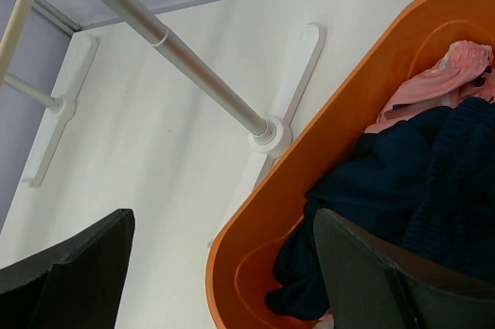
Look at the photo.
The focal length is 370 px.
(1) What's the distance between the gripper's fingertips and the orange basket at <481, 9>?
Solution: 13.0 inches
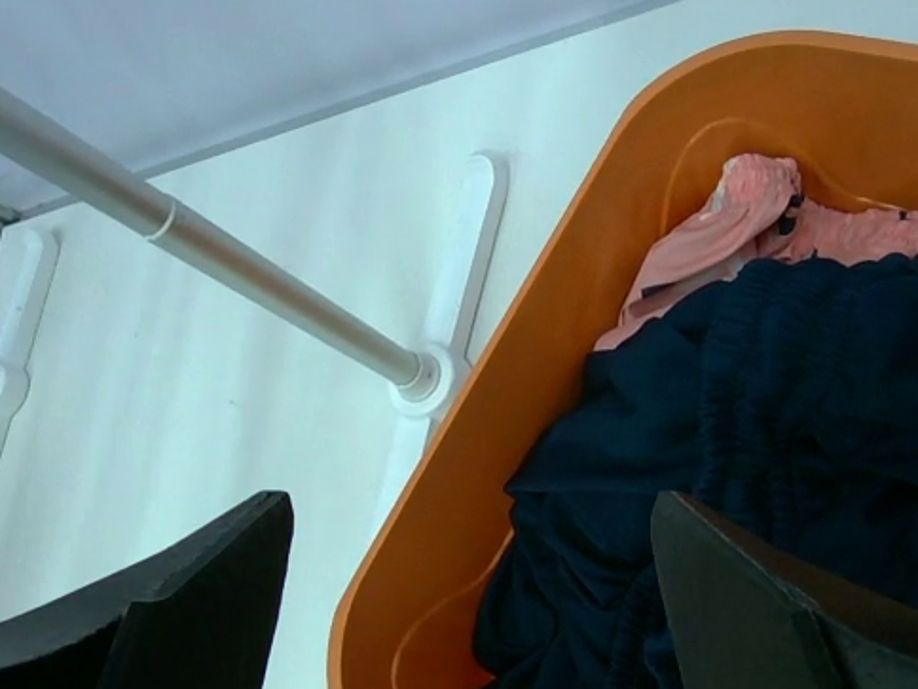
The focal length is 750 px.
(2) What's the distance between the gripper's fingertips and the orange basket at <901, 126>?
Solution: 12.2 inches
